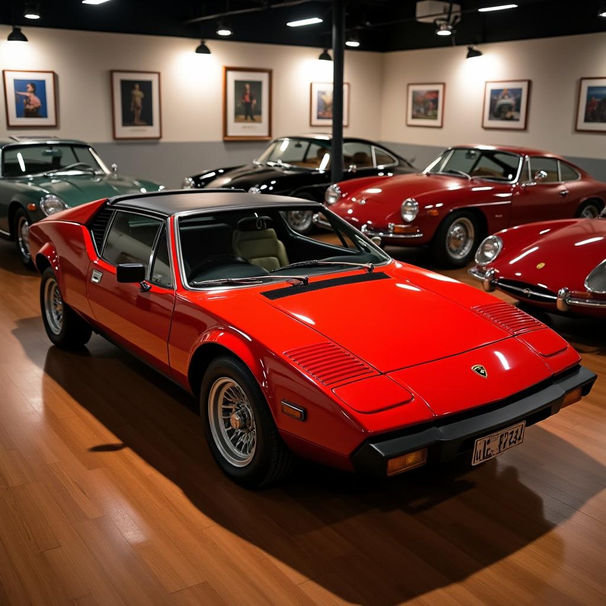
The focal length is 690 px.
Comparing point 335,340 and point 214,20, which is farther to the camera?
point 214,20

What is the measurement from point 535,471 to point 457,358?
34.8 inches

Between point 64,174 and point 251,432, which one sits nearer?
point 251,432

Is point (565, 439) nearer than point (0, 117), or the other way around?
point (565, 439)

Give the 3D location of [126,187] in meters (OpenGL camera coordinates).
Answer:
(-2.04, 1.34, -8.02)

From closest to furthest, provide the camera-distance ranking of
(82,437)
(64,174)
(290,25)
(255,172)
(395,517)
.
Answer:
(395,517)
(82,437)
(64,174)
(255,172)
(290,25)

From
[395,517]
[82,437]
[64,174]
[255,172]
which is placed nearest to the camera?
[395,517]

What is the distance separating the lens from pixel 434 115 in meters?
14.7

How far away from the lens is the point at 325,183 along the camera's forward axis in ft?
33.5

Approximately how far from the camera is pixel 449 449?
2729mm

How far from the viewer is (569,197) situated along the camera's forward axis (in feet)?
28.8

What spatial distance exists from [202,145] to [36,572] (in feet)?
39.3

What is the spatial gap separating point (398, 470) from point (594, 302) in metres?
3.02

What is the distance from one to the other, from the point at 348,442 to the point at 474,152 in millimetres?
6860

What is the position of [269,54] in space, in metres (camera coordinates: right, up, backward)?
(-0.68, 5.06, -14.12)

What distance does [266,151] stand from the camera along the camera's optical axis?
11008 millimetres

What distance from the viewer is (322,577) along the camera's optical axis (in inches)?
103

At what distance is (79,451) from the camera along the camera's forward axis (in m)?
3.62

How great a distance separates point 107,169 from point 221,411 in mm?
6318

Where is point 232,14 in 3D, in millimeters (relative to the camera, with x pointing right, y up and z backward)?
(-1291, 5313, -12766)

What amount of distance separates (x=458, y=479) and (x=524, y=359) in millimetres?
683

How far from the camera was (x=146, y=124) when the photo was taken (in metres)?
13.1

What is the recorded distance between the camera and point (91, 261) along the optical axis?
4.39 meters
